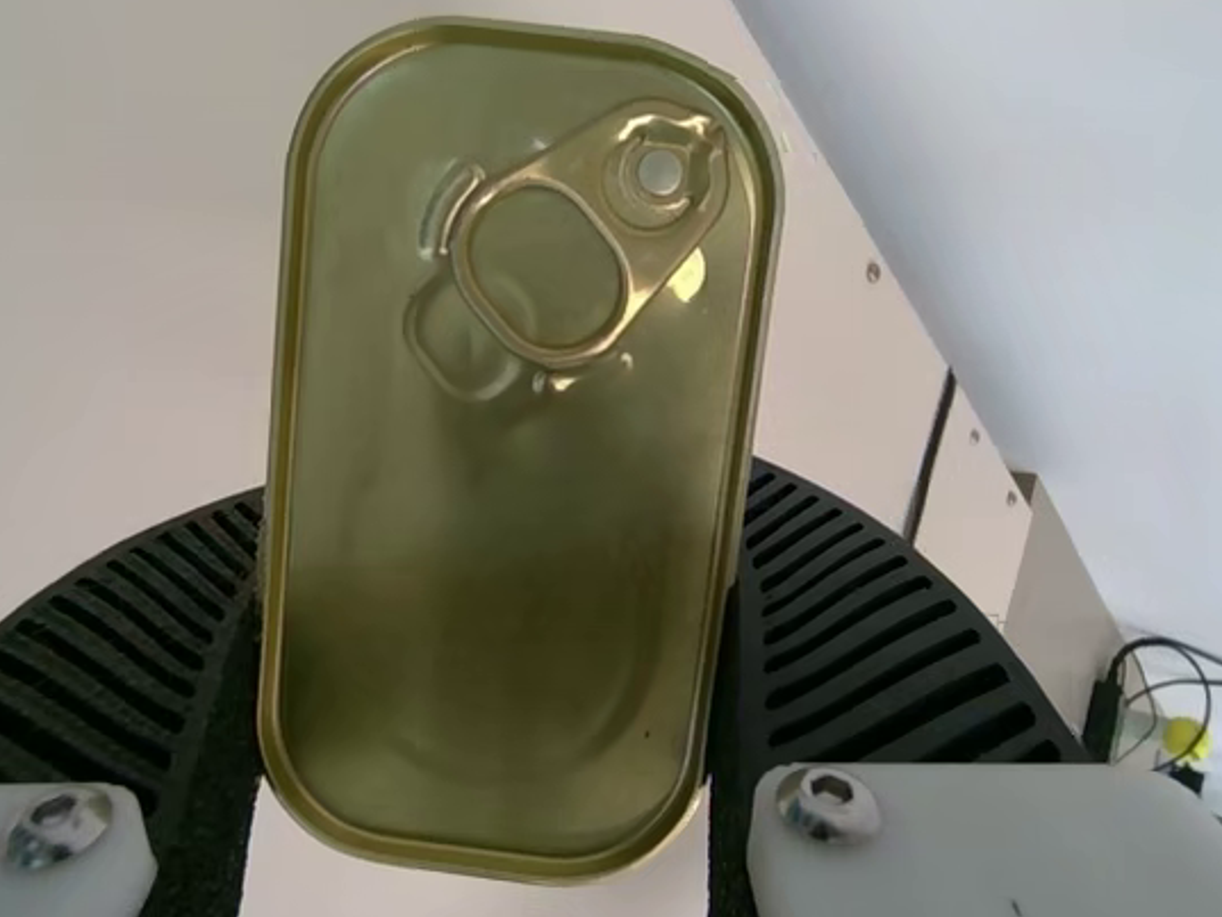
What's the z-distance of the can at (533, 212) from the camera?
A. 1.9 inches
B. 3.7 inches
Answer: B
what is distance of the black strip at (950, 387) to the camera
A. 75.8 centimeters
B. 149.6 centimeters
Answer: A
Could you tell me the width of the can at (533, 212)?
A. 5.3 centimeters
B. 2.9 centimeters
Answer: A
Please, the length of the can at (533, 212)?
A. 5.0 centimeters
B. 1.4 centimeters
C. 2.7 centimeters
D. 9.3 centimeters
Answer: D
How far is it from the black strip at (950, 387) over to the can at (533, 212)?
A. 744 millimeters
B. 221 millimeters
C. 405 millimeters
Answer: A
